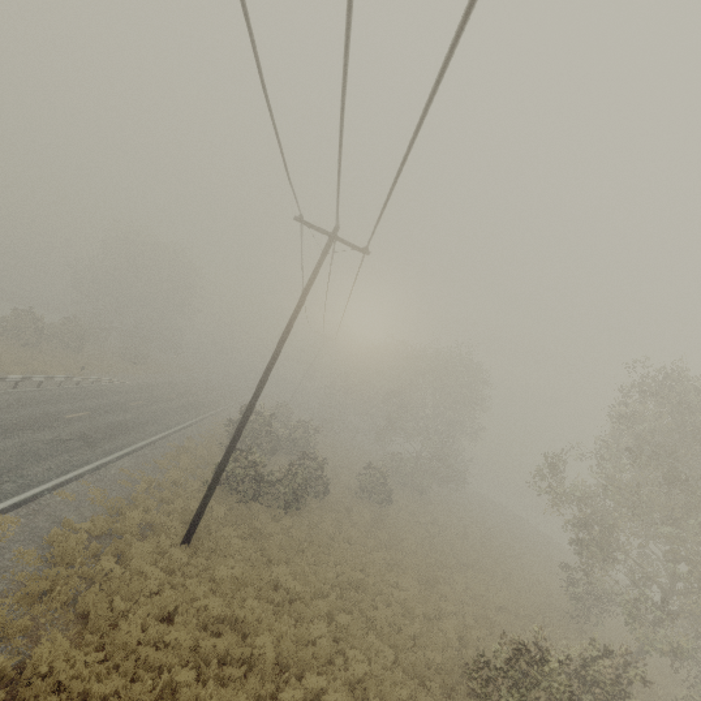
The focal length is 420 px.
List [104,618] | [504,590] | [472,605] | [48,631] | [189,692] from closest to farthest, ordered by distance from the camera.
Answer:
[189,692], [48,631], [104,618], [472,605], [504,590]

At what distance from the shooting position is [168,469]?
20.5m

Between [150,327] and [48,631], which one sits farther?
[150,327]

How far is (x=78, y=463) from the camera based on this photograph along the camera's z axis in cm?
1709

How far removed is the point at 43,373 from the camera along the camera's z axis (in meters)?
27.6

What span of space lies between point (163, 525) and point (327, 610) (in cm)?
654

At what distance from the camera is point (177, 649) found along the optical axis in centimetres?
965

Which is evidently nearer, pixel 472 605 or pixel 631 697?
pixel 631 697

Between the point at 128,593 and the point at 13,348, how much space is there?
2885cm

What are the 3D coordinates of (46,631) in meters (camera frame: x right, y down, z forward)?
(-6.40, 5.96, 9.05)

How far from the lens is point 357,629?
13.1 m

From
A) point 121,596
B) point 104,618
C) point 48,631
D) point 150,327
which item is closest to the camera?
point 48,631

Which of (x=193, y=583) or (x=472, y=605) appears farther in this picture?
(x=472, y=605)

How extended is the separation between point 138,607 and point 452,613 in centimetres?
1256

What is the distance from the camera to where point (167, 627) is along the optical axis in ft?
34.2

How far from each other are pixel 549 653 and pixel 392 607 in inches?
235

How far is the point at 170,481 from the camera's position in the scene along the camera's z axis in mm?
18779

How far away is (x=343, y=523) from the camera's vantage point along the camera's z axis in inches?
895

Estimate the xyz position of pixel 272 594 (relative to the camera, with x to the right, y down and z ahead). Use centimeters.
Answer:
(-239, 769, 1306)
